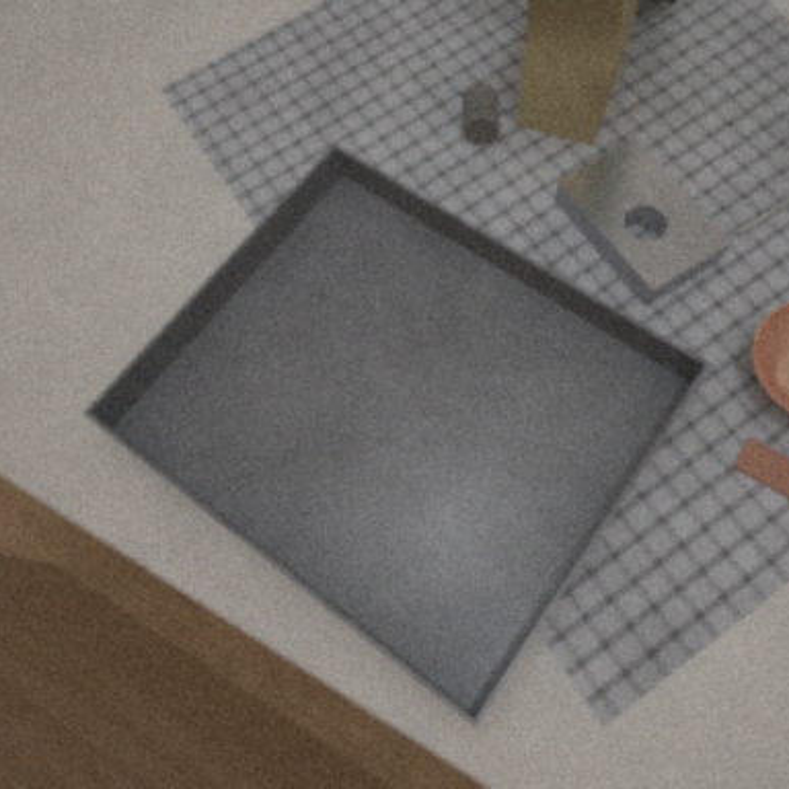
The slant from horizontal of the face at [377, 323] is 0 degrees.
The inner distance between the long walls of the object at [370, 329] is 236 millimeters.
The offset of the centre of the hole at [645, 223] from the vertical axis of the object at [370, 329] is 200 millimeters.
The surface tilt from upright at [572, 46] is 0 degrees.
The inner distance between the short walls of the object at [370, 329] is 283 millimeters.
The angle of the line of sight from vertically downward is 22 degrees.
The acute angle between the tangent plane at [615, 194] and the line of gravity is 90 degrees.
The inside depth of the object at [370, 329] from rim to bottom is 30 millimeters.
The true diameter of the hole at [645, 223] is 28 millimeters.
